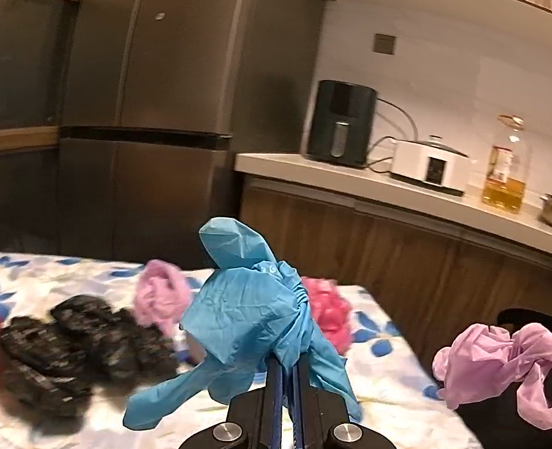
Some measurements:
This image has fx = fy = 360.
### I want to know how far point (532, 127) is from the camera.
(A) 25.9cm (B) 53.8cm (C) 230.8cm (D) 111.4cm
D

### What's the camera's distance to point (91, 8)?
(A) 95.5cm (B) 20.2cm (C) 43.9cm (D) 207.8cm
A

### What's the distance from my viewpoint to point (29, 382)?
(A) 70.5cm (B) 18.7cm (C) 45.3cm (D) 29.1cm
B

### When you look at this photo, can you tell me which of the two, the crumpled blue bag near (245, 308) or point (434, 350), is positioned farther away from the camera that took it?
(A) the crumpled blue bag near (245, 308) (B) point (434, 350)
B

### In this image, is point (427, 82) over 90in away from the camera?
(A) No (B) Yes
A

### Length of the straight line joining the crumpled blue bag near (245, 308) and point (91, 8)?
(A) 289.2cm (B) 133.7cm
B

